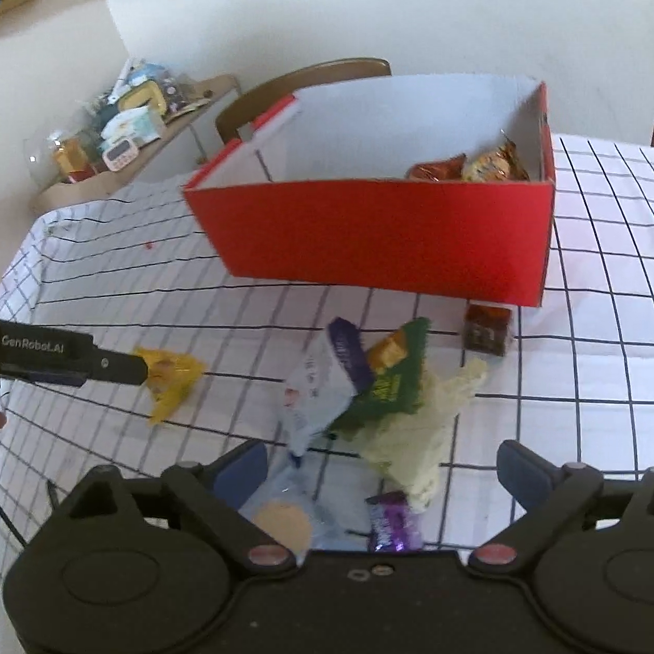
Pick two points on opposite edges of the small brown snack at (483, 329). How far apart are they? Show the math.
Real size ~ 3.0 cm
Edges: (464, 327), (511, 332)
Size in the image = sqrt((511 - 464)**2 + (332 - 327)**2) = 47 px
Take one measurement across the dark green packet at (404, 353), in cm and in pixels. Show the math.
Real size ~ 5.9 cm
Edges: (372, 420), (423, 317)
Size in the image = sqrt((423 - 372)**2 + (420 - 317)**2) = 115 px
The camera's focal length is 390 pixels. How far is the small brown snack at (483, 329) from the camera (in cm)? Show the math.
Depth = focal length * real size / size in the image = 390 * 3.0 / 47 = 24.9 cm
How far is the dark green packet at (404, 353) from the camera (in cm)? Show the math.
Depth = focal length * real size / size in the image = 390 * 5.9 / 115 = 20.0 cm
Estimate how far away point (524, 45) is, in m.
0.741
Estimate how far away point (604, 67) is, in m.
0.724
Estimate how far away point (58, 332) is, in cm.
13.5
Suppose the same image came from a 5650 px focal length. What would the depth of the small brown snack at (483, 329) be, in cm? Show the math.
Depth = focal length * real size / size in the image = 5650 * 3.0 / 47 = 360.6 cm
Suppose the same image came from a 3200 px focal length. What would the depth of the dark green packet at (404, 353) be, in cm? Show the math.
Depth = focal length * real size / size in the image = 3200 * 5.9 / 115 = 164.2 cm
